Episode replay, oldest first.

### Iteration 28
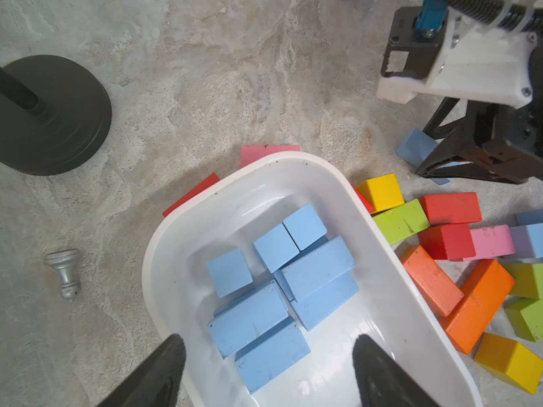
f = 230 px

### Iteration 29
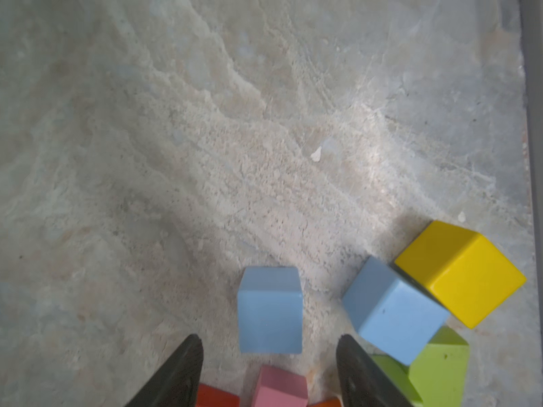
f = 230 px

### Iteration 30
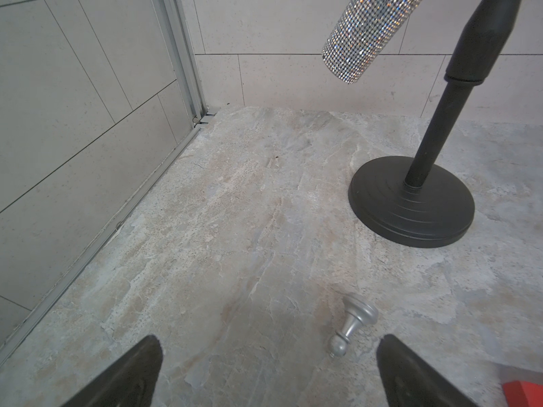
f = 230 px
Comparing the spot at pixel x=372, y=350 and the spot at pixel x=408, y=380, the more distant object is the spot at pixel x=372, y=350.
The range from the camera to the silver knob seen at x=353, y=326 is 14.7 cm.
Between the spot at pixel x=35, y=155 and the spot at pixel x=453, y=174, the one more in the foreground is the spot at pixel x=35, y=155.
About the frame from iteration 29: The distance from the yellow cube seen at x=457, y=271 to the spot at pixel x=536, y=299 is 7.7 cm.
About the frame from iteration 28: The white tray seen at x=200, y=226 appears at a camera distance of 18.7 cm.
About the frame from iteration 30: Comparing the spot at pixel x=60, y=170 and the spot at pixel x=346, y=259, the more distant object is the spot at pixel x=60, y=170.
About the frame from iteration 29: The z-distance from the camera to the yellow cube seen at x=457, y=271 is 9.4 cm.
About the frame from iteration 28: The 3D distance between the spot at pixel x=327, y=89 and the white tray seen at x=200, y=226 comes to 19.9 cm.
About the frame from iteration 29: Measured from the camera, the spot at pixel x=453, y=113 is 11.3 cm away.
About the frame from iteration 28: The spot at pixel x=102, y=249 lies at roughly 20.3 cm from the camera.
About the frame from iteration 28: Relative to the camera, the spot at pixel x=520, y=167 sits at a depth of 17.1 cm.
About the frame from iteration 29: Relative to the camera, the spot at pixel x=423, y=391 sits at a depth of 11.5 cm.
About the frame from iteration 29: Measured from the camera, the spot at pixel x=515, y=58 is 10.9 cm away.
